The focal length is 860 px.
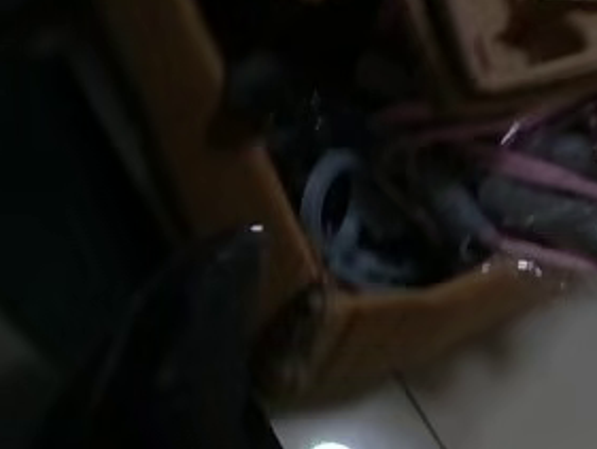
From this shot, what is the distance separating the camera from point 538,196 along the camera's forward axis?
0.390 meters

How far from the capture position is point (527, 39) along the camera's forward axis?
322 millimetres

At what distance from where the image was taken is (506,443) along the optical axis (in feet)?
2.383

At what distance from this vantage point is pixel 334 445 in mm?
723

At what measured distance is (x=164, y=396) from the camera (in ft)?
0.280

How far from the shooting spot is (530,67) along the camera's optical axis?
315mm

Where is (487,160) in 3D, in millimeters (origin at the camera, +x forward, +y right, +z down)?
(389, 87, -29)

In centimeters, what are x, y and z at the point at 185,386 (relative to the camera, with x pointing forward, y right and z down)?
(9.0, -1.1, 1.5)

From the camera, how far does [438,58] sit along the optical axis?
0.314m

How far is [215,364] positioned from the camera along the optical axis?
9.8 centimetres

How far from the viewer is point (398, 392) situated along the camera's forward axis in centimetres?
73.1

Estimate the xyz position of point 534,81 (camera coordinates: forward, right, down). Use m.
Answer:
(0.312, 0.088, -0.053)
